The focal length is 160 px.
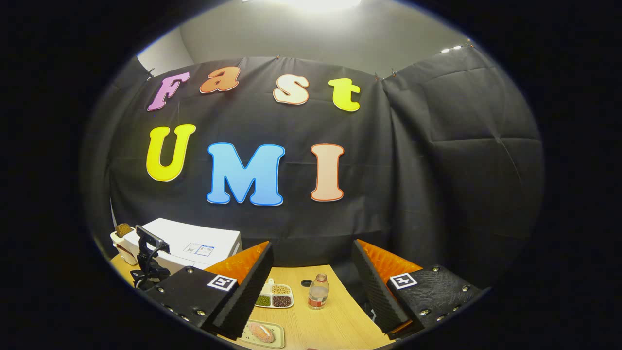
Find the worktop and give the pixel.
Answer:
[335, 325]

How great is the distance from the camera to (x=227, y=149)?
1.961 ft

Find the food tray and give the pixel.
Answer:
(263, 334)

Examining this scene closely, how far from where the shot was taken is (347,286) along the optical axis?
0.65 m

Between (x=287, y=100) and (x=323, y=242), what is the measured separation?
799 mm

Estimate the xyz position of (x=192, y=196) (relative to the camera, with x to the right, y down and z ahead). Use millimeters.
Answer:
(-545, 96, 546)

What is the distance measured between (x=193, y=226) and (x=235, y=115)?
579 millimetres

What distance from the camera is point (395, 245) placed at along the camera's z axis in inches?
22.86

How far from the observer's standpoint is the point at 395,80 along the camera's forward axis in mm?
645

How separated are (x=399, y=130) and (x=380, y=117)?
145 millimetres

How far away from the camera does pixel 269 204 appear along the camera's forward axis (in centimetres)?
64.1

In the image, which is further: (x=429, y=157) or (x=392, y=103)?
(x=392, y=103)

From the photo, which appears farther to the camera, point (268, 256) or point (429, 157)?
point (429, 157)

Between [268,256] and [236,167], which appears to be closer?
[268,256]

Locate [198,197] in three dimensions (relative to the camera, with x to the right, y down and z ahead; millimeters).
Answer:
(-510, 97, 556)

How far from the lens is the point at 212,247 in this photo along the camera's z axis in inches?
14.04

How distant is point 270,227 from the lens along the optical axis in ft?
2.08

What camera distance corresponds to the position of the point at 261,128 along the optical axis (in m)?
0.64

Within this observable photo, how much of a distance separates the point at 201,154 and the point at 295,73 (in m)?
0.69

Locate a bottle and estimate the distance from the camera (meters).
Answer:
[318, 291], 0.328 meters
